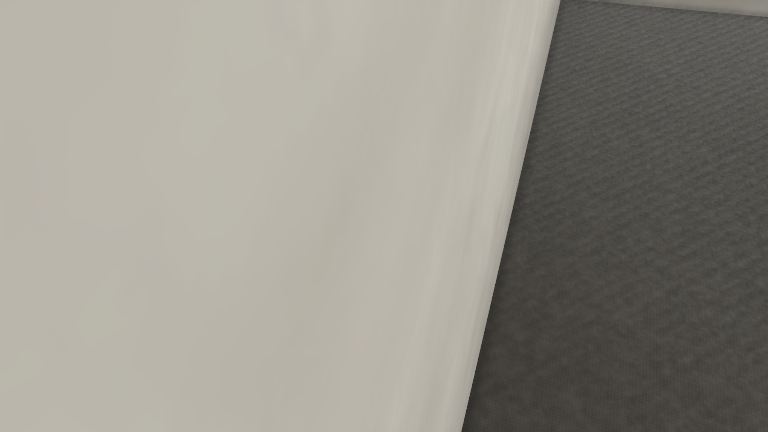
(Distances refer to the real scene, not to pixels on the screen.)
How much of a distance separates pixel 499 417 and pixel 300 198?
1510 millimetres

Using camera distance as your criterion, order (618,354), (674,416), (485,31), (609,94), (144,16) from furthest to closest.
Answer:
(609,94)
(618,354)
(674,416)
(485,31)
(144,16)

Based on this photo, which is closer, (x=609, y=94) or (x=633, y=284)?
(x=633, y=284)

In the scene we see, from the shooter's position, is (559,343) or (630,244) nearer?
(559,343)

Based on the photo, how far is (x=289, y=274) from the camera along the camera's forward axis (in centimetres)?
15.7

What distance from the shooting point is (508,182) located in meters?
1.321

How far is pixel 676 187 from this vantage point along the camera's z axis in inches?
80.50

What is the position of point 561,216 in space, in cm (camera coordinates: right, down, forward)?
(63.7, 0.2, 198.4)

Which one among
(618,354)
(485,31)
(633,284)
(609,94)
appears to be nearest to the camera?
(485,31)

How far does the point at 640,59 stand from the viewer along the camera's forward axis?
8.535ft

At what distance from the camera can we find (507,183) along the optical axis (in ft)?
4.211

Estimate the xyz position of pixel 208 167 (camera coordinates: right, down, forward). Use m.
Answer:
(-0.034, -0.009, 0.108)

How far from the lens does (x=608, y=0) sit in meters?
2.963

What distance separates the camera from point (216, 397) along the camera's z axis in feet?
0.424

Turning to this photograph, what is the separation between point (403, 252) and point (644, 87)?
2.512 metres

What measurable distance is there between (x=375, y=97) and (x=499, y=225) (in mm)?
1142

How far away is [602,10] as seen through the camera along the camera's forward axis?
291.9cm

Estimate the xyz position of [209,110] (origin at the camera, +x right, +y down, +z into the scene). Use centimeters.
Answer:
(-3.3, -2.0, 10.4)

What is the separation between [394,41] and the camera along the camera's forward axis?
8.27 inches

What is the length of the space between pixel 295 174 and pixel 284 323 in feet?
0.145

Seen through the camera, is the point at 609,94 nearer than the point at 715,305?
No

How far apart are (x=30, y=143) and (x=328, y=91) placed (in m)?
0.097

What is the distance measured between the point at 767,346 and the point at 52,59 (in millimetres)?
1964
